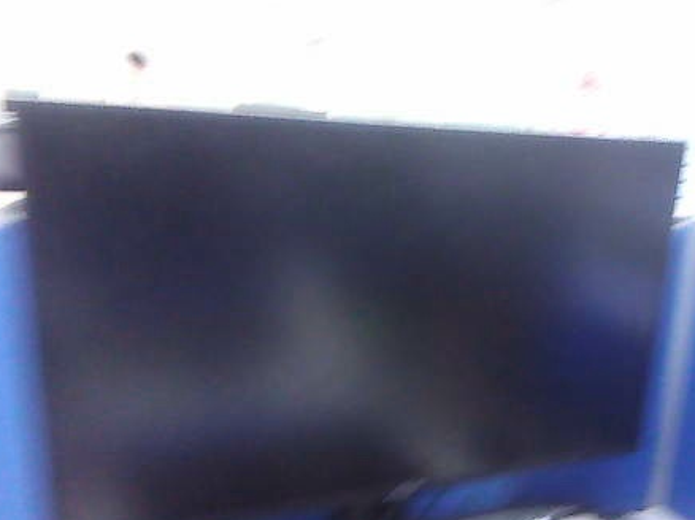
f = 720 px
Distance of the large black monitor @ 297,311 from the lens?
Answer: 59.9 cm, roughly.
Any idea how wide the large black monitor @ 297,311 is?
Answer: I'd put it at 34.3 cm.
